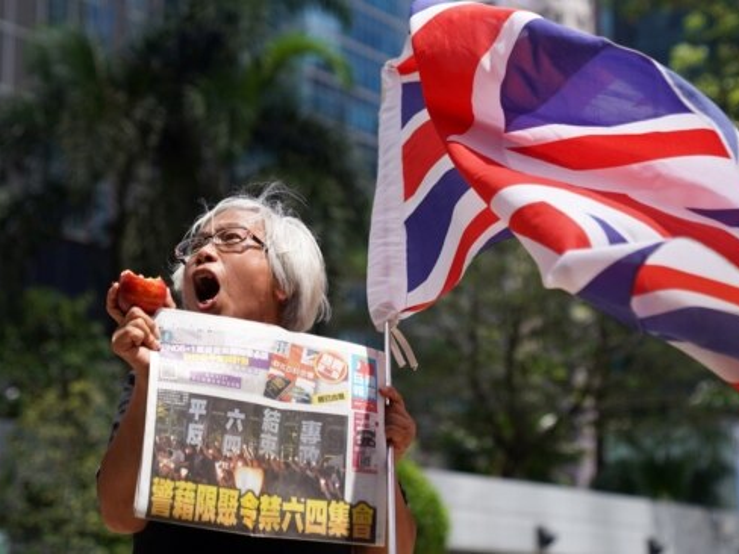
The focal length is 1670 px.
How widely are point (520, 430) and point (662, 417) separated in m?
2.66

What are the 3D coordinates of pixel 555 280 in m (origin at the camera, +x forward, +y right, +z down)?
(3.59, 0.40, 0.01)

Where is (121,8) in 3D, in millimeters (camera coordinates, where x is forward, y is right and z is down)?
(39057, -5789, -6285)

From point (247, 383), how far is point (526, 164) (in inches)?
39.0

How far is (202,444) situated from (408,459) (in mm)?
19134

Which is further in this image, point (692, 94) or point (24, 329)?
point (24, 329)

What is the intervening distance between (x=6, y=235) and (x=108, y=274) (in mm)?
1627

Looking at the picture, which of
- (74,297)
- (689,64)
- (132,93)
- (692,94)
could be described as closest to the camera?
(692,94)

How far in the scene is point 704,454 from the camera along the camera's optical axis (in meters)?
33.6

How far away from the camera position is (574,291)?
3566mm

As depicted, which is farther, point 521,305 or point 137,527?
point 521,305

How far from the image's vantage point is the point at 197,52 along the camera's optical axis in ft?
68.7

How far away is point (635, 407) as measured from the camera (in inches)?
1177

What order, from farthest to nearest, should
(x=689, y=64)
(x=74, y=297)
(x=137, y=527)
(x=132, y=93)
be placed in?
(x=74, y=297)
(x=689, y=64)
(x=132, y=93)
(x=137, y=527)

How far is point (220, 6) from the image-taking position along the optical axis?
20.6 meters

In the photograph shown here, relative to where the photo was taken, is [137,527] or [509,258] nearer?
[137,527]

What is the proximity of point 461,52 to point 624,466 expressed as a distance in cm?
3129

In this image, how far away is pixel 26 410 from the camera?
68.5 ft

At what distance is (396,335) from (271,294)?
1.75 ft

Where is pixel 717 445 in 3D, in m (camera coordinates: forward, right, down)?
(32.25, 6.74, 3.28)

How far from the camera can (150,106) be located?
20.7 meters

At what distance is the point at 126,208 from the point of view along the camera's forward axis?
2098 cm

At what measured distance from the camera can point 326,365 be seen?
3.71 metres
